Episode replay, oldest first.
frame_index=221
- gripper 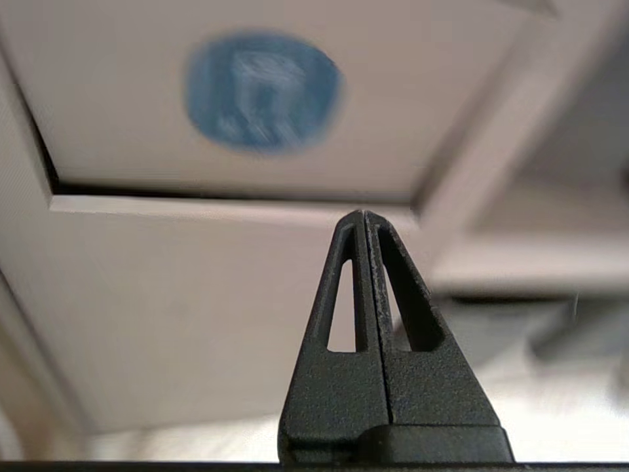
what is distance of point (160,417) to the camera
29 inches.
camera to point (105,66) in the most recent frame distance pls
10 inches.
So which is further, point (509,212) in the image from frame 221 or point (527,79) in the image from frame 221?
Point (509,212) in the image from frame 221.
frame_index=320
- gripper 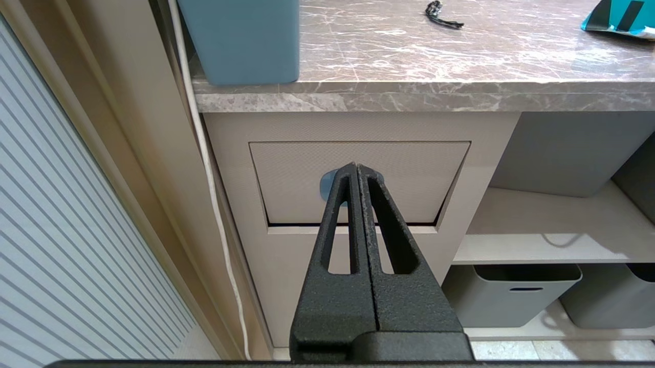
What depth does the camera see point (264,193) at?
21 inches.
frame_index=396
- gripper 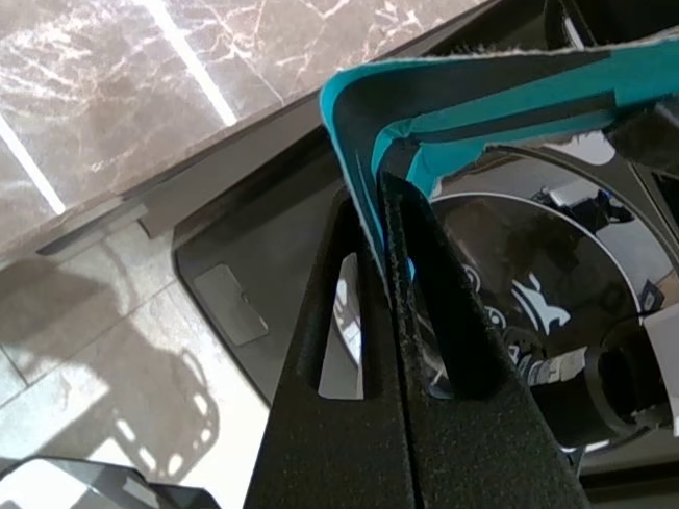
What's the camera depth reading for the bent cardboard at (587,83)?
5 inches.
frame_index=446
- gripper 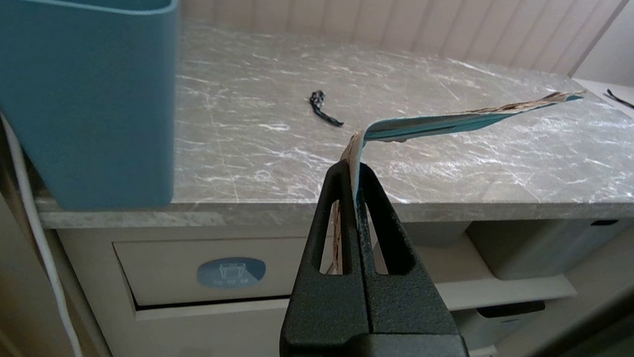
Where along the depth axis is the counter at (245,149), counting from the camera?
16 inches.
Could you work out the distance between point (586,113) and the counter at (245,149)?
32 inches.
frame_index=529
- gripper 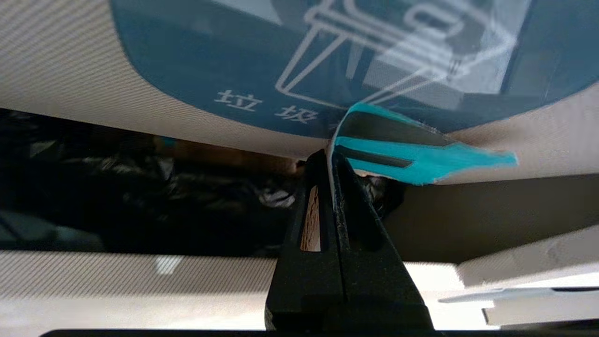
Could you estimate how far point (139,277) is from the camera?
5 inches.
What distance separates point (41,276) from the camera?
4 inches.
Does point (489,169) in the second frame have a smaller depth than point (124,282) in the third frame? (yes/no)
Yes.
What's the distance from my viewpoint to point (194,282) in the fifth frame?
5 inches.
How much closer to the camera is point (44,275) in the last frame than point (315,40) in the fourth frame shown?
25 inches.
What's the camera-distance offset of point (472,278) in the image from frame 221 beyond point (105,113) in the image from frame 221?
10 inches.
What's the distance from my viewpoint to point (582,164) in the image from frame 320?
28 inches.
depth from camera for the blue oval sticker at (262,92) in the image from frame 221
11 inches.
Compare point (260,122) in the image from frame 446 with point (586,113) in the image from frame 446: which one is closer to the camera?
Point (260,122) in the image from frame 446.
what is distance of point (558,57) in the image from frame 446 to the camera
37 inches.
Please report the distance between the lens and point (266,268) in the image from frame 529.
5 inches.
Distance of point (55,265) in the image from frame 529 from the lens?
4 inches.
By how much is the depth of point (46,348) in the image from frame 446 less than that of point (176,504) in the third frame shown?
19 inches.
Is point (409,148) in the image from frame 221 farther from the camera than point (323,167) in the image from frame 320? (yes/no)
No.
